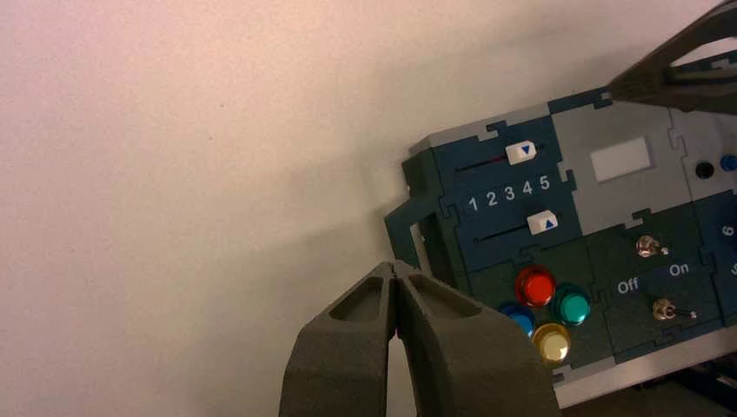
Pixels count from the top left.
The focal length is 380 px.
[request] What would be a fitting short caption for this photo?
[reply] Gripper beside a control panel
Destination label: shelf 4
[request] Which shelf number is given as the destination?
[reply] The destination is shelf 4.
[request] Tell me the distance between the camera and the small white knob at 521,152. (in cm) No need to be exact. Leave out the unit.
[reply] 28
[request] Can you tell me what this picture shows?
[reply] A dark robot gripper hovers over a pale surface next to a board with colourful buttons, sliders and toggle switches.
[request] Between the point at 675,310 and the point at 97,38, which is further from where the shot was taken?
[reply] point at 97,38
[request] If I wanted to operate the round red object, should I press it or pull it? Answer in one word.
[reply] Press
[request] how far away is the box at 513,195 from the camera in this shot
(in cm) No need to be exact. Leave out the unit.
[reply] 29
